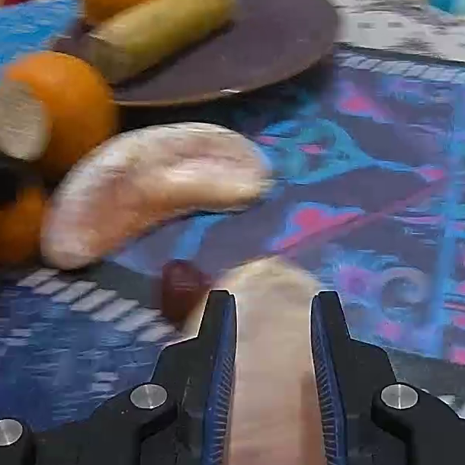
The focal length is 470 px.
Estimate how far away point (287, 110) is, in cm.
25.0
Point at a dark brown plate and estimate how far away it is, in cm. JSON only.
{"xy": [282, 30], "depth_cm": 29.8}
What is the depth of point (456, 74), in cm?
26.7
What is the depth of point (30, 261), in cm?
18.2
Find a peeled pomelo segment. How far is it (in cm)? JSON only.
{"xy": [155, 174], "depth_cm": 19.5}
